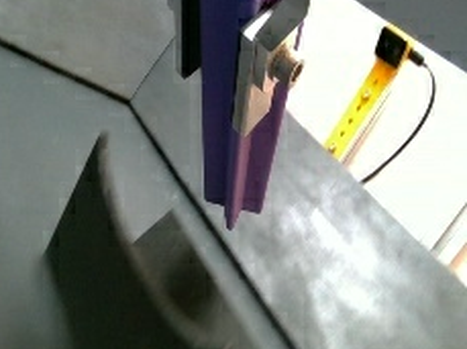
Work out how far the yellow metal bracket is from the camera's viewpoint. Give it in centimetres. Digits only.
47.3
